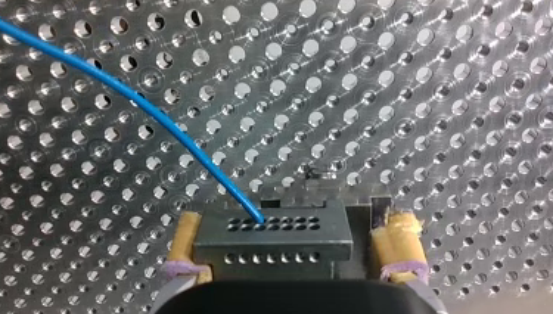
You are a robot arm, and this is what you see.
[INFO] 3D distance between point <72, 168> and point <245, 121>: 5.1 inches
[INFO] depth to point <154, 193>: 12.9 inches
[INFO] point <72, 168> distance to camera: 12.6 inches
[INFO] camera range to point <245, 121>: 11.8 inches
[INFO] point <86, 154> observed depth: 12.4 inches
